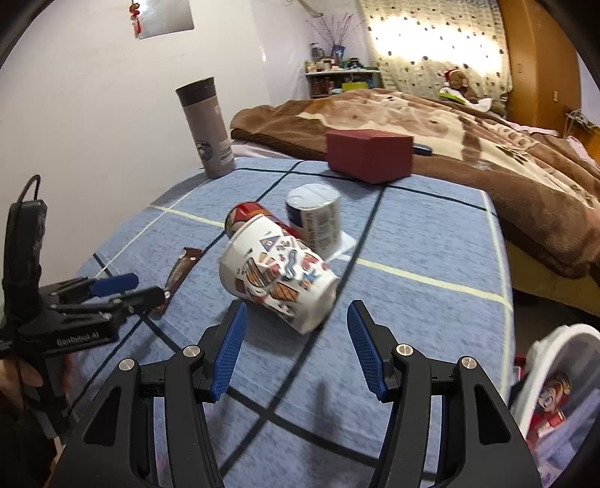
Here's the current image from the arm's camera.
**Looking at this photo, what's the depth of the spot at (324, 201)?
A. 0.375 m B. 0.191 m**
B

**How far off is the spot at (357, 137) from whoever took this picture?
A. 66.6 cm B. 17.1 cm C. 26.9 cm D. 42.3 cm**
C

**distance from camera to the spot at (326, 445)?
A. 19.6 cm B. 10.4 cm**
B

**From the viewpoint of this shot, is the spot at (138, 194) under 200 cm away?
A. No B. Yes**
B

